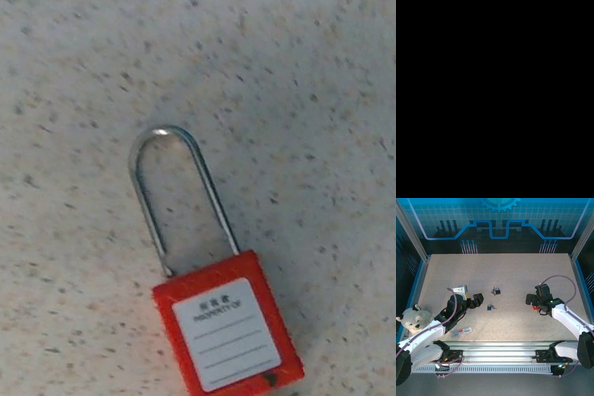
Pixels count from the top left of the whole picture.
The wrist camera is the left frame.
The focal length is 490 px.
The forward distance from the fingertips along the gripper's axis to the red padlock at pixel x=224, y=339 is 54 millimeters.
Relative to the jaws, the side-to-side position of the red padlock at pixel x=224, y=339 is 14 millimeters right.
